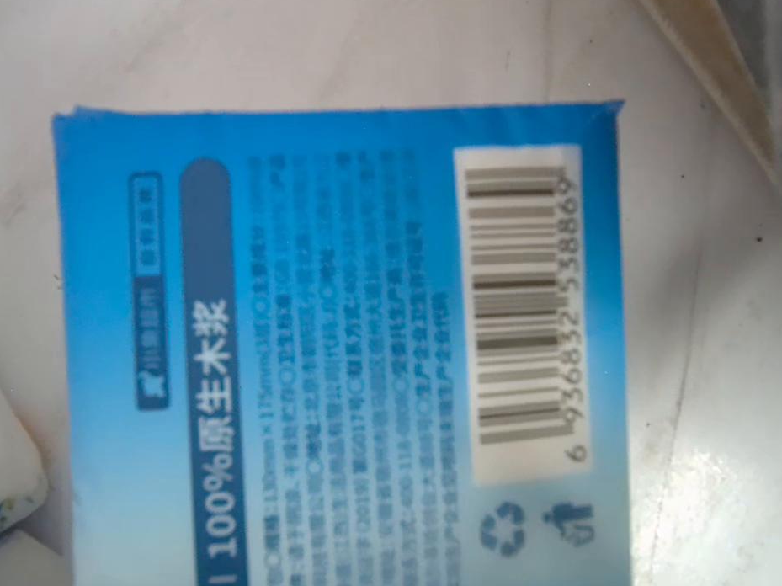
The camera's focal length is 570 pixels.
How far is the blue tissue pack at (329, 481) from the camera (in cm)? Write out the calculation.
Real size ≈ 8.1 cm
Edge pixels: (72, 486), (628, 477)
Size in pixels = √((628 − 72)² + (486 − 477)²) = 556 px
Depth = focal length × real size / size in pixels = 570 × 8.1 / 556 = 8.3 cm
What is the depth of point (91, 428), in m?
0.080
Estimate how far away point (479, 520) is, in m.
0.082
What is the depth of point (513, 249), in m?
0.083
